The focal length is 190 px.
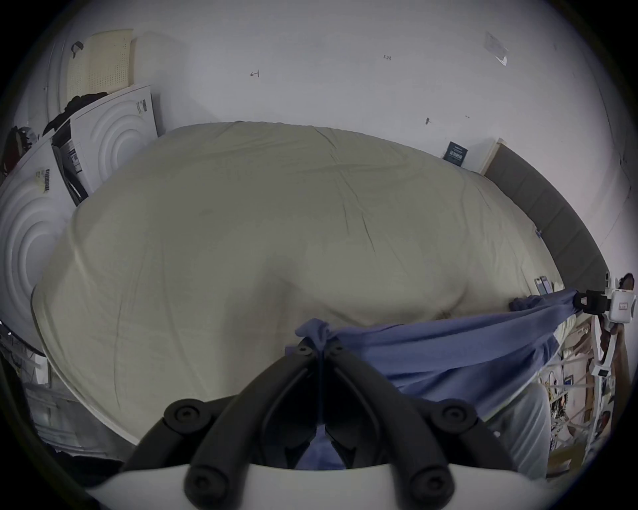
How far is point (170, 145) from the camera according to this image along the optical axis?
52.2 cm

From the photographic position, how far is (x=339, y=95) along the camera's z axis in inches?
29.53

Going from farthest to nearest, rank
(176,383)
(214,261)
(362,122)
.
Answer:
1. (362,122)
2. (214,261)
3. (176,383)

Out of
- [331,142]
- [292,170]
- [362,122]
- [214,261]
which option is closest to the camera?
[214,261]

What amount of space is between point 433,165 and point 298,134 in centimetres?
61.7

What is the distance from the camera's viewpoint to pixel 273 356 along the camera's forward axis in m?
0.188

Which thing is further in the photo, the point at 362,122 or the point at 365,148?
the point at 362,122

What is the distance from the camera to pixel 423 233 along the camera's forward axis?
360mm

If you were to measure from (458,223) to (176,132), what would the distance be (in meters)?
1.245

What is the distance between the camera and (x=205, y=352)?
0.174 metres

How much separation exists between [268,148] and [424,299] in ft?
1.861

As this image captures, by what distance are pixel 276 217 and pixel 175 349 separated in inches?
10.03

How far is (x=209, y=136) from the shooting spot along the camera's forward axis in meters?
0.578

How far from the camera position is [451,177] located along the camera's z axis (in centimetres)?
65.9

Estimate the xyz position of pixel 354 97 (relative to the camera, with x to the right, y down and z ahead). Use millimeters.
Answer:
(187, -835, 756)

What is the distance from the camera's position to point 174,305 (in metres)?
0.197

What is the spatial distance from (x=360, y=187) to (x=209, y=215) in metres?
0.333

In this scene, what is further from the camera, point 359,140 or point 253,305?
point 359,140

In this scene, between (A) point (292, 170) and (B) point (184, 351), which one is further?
(A) point (292, 170)

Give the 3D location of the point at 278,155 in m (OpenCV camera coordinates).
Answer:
(-0.114, -0.284, 0.481)

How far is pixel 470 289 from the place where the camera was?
29.0 centimetres

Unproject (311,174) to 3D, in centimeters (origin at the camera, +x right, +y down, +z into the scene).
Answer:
(-1.9, -19.4, 42.7)

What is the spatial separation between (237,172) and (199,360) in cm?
39.9
